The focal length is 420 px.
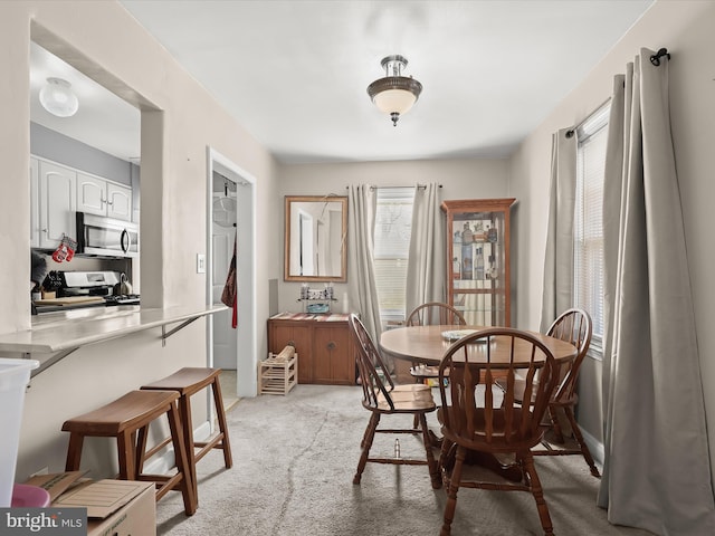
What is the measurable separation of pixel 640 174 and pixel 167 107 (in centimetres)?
249

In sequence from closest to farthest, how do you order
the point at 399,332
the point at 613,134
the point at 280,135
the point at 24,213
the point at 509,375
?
1. the point at 24,213
2. the point at 509,375
3. the point at 613,134
4. the point at 399,332
5. the point at 280,135

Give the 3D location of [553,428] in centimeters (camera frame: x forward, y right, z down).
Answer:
(281, 130, 106)

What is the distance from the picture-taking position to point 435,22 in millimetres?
2145

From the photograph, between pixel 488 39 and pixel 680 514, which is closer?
pixel 680 514

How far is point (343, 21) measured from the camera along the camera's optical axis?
2.13 m

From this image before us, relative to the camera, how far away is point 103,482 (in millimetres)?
1439

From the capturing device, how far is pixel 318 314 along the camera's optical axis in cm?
462

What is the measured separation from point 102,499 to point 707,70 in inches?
106

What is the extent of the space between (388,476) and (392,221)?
2938 millimetres

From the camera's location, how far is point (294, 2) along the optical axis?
2.00 m

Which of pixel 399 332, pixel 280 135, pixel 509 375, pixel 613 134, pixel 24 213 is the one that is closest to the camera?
pixel 24 213

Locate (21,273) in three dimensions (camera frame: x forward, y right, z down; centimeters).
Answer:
(149, -118, 2)

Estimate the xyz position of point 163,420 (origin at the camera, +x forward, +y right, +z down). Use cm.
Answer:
(247, -113, 89)

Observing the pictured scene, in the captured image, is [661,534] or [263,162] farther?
[263,162]

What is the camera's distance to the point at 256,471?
8.05ft

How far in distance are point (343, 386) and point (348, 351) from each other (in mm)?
354

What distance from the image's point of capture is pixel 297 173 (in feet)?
15.8

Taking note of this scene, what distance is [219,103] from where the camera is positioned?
3.13 metres

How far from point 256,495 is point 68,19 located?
2321mm

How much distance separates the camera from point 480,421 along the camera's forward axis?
6.64ft

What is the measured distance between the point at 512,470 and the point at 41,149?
14.9 feet

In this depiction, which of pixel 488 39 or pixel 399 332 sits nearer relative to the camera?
pixel 488 39
